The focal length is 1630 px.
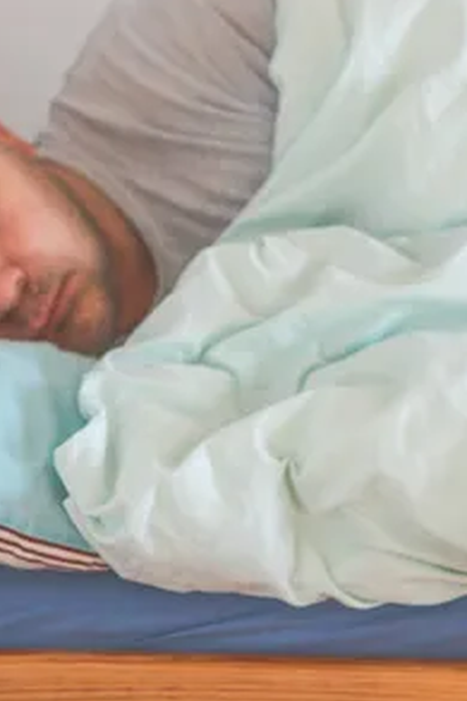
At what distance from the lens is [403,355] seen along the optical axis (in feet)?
3.23

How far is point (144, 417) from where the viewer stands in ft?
3.24

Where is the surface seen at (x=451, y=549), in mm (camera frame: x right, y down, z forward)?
(121, 110, 917)

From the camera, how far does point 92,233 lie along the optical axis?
53.4 inches

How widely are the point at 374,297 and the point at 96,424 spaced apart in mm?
208

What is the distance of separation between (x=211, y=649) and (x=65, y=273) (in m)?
0.44

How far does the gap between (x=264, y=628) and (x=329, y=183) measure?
412mm

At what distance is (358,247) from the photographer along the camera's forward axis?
45.2 inches

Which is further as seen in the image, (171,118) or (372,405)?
(171,118)

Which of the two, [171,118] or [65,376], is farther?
[171,118]

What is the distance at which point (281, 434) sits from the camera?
0.96 metres

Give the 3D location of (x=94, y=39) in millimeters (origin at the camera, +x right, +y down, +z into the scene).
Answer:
(-131, -294, 1534)

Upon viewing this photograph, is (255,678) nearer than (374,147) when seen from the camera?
Yes

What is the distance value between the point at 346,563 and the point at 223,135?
56 centimetres

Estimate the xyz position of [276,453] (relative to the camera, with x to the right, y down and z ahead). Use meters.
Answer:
(0.03, 0.06, 0.96)

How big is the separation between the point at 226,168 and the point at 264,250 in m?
0.25

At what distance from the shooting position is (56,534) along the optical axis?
960mm

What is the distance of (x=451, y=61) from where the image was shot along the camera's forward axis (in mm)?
1248

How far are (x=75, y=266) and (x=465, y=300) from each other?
374mm

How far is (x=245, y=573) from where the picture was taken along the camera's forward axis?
92 centimetres

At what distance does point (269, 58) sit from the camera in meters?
1.39
